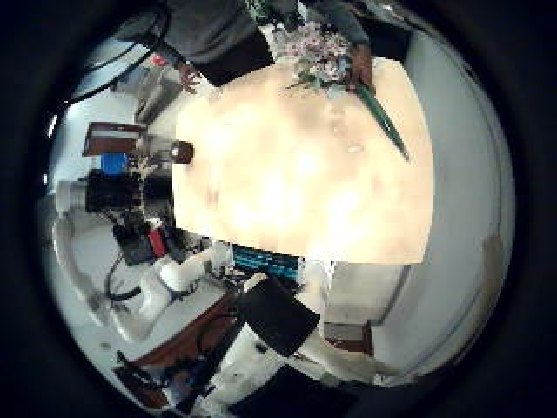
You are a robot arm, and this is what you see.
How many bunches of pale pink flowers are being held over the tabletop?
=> There is one bunch of pale pink flowers.
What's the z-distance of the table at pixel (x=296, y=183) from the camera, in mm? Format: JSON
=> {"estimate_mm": 398}
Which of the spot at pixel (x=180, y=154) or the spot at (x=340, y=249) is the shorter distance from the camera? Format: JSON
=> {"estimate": "spot at (x=340, y=249)"}
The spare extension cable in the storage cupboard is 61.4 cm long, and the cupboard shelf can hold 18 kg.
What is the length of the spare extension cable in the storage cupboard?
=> The spare extension cable is 61.4 cm long.
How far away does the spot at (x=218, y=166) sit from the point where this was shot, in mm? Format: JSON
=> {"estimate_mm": 512}
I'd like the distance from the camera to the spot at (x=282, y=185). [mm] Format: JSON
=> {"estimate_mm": 416}
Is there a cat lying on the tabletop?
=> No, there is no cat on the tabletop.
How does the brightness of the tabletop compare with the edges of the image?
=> The tabletop is very bright and washed out, while the edges of the image are dark.
